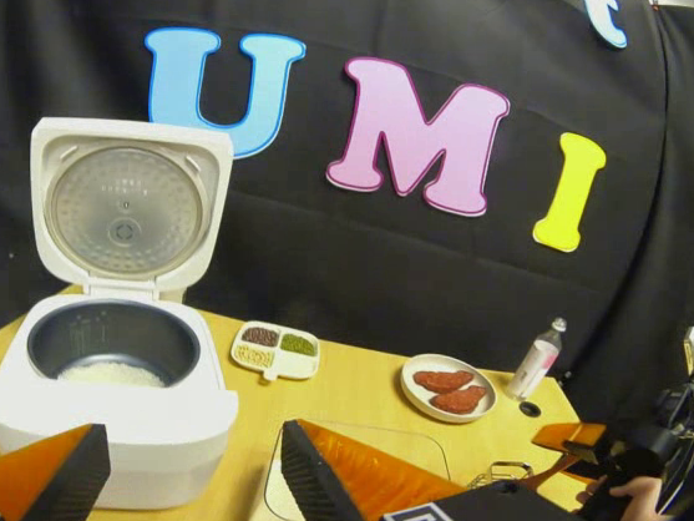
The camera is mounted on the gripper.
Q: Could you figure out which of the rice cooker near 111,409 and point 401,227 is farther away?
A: point 401,227
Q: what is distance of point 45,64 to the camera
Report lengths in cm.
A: about 59.6 cm
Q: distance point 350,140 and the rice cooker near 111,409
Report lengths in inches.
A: about 26.8 in
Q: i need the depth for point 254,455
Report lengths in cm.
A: about 46.2 cm
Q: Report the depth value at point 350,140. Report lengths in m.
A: about 0.761 m
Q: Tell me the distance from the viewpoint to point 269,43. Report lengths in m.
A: about 0.681 m
